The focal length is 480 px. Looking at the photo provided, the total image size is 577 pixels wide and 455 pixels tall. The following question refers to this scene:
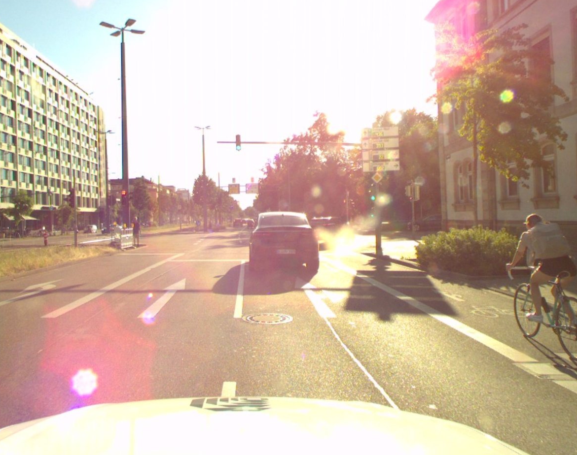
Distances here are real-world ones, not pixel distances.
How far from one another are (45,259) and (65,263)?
3.72ft

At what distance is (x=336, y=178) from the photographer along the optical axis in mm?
72262

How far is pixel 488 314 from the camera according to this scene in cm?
797

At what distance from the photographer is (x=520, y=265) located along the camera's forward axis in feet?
21.0

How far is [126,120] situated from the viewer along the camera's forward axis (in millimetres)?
25473

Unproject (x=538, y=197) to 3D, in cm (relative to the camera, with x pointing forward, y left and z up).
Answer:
(1879, -884, 111)

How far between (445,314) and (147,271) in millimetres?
8979

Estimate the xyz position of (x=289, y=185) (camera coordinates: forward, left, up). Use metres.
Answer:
(69.17, 0.43, 5.98)

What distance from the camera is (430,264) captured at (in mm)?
14333

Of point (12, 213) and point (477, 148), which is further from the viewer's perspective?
point (12, 213)

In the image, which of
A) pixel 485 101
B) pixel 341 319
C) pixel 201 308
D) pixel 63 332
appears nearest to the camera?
pixel 63 332

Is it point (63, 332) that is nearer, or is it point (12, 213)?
point (63, 332)

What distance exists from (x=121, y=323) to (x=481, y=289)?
24.2ft

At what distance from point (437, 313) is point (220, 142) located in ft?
63.2

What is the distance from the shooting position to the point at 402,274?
42.4 ft

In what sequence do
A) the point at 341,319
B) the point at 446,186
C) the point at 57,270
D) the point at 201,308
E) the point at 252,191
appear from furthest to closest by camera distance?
the point at 252,191 → the point at 446,186 → the point at 57,270 → the point at 201,308 → the point at 341,319

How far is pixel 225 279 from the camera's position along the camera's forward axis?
39.1 feet

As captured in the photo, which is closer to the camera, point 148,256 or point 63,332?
point 63,332

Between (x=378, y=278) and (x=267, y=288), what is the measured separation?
10.4 feet

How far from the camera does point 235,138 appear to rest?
24.8 metres

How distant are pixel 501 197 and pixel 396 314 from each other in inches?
617

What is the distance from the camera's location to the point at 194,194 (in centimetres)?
6148

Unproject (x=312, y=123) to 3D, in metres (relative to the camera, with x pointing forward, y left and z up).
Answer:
(76.15, -3.10, 16.13)
